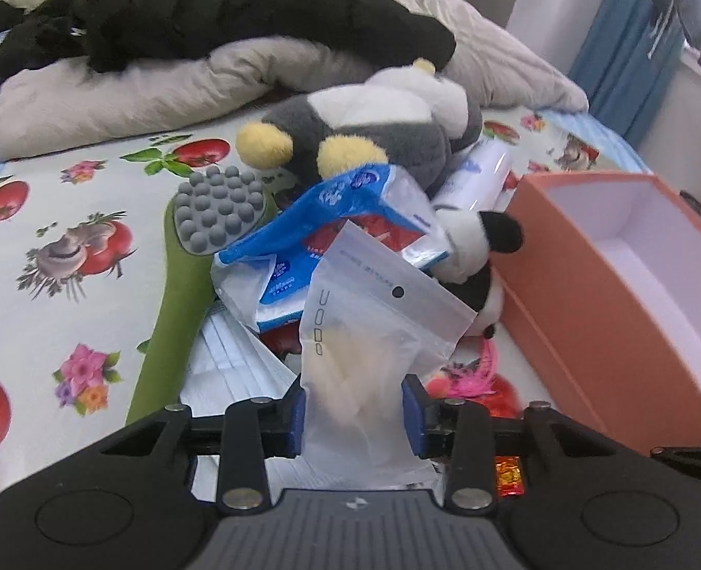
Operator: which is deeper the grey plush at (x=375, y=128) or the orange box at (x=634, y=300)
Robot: grey plush
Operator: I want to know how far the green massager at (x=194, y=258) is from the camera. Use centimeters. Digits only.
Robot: 27.9
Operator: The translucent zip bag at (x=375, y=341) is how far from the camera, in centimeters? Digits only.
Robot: 16.0
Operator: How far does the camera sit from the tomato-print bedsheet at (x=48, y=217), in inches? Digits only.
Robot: 12.3
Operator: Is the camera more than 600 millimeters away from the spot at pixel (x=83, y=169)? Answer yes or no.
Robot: no
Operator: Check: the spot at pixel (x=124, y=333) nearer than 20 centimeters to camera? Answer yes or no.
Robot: no
